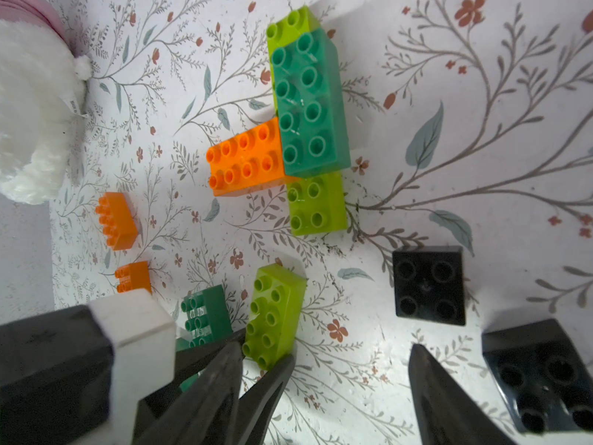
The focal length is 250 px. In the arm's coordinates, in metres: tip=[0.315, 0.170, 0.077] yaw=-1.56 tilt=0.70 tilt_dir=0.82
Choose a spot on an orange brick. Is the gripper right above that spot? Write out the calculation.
Orange brick: at (245, 161)
Where the gripper would land: (384, 307)
Gap right in the image ≈ -0.073 m
Gap up in the image ≈ 0.083 m
Image right, in the arm's axes = (cos(yaw), sin(yaw)) = (cos(-1.56), sin(-1.56)) = (0.011, -1.000)
Image up, in the arm's axes = (-sin(yaw), cos(yaw)) = (1.000, 0.011)
Move = gap right · image right + gap up · image up = -0.073 · (0.011, -1.000) + 0.083 · (1.000, 0.011) = (0.082, 0.074) m
New position = tip + move = (0.315, 0.170) + (0.082, 0.074) = (0.397, 0.244) m
Distance to move = √(0.082² + 0.074²) = 0.110 m
Lined up (within 0.02 m)? 0.110 ≥ 0.02, so no
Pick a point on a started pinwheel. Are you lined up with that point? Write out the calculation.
Started pinwheel: at (303, 154)
Where the gripper would land: (384, 307)
Gap right in the image ≈ -0.029 m
Gap up in the image ≈ 0.082 m
Image right, in the arm's axes = (cos(yaw), sin(yaw)) = (cos(-1.56), sin(-1.56)) = (0.011, -1.000)
Image up, in the arm's axes = (-sin(yaw), cos(yaw)) = (1.000, 0.011)
Move = gap right · image right + gap up · image up = -0.029 · (0.011, -1.000) + 0.082 · (1.000, 0.011) = (0.082, 0.030) m
New position = tip + move = (0.315, 0.170) + (0.082, 0.030) = (0.397, 0.200) m
Distance to move = √(0.082² + 0.030²) = 0.087 m
Lined up (within 0.02 m)? 0.087 ≥ 0.02, so no
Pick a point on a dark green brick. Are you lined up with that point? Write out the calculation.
Dark green brick: at (307, 103)
Where the gripper would land: (384, 307)
Gap right in the image ≈ -0.026 m
Gap up in the image ≈ 0.105 m
Image right, in the arm's axes = (cos(yaw), sin(yaw)) = (cos(-1.56), sin(-1.56)) = (0.011, -1.000)
Image up, in the arm's axes = (-sin(yaw), cos(yaw)) = (1.000, 0.011)
Move = gap right · image right + gap up · image up = -0.026 · (0.011, -1.000) + 0.105 · (1.000, 0.011) = (0.105, 0.027) m
New position = tip + move = (0.315, 0.170) + (0.105, 0.027) = (0.420, 0.197) m
Distance to move = √(0.105² + 0.027²) = 0.108 m
Lined up (within 0.02 m)? 0.108 ≥ 0.02, so no
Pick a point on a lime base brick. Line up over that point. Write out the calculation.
Lime base brick: at (317, 204)
Where the gripper would land: (384, 307)
Gap right in the image ≈ -0.033 m
Gap up in the image ≈ 0.058 m
Image right, in the arm's axes = (cos(yaw), sin(yaw)) = (cos(-1.56), sin(-1.56)) = (0.011, -1.000)
Image up, in the arm's axes = (-sin(yaw), cos(yaw)) = (1.000, 0.011)
Move = gap right · image right + gap up · image up = -0.033 · (0.011, -1.000) + 0.058 · (1.000, 0.011) = (0.058, 0.034) m
New position = tip + move = (0.315, 0.170) + (0.058, 0.034) = (0.373, 0.204) m
Distance to move = √(0.058² + 0.034²) = 0.067 m
Lined up before the move (within 0.02 m)? 0.067 ≥ 0.02, so no
